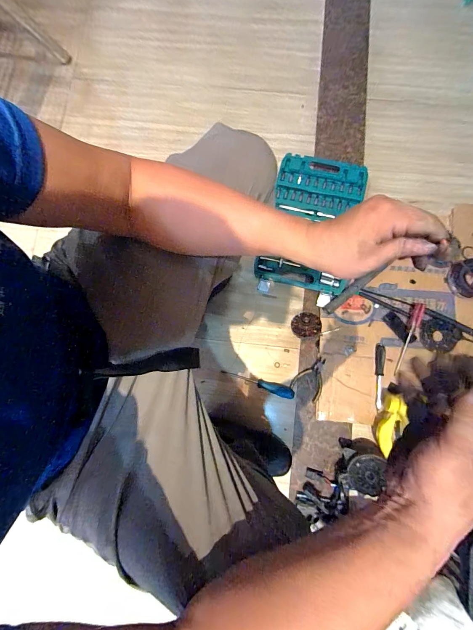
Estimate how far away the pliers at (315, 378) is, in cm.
74.5
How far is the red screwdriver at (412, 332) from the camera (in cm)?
75.1
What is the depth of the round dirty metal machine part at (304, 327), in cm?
76.2
